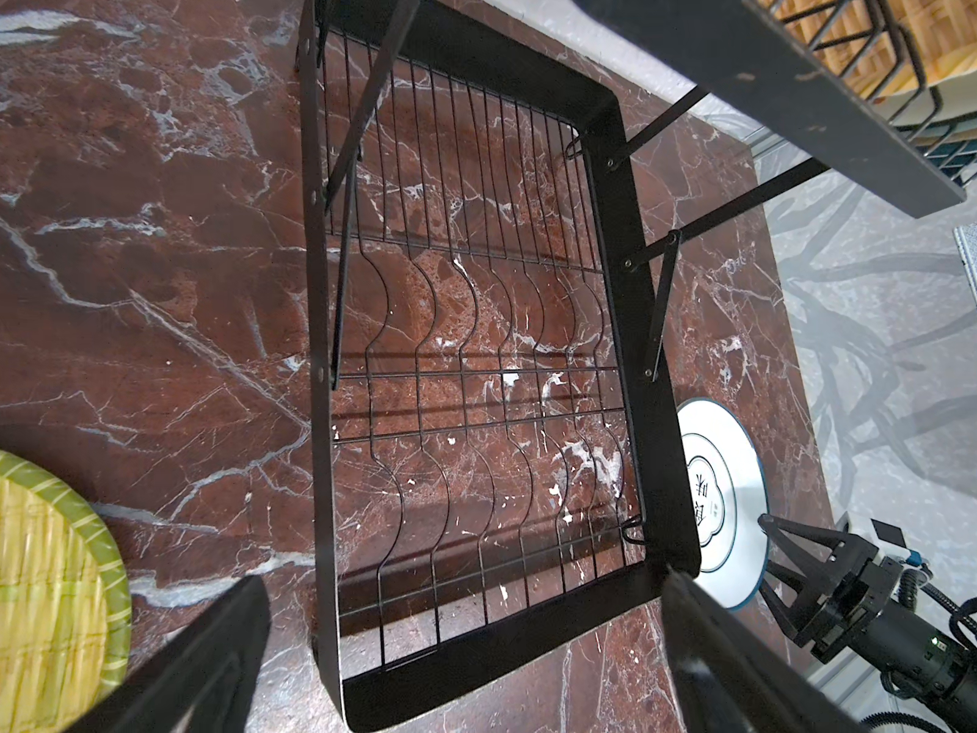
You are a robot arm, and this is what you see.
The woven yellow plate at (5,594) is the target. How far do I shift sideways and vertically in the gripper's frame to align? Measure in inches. Move the gripper 8.0 in to the left and 3.1 in down.
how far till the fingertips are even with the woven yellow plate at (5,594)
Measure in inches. Close to 2.2 in.
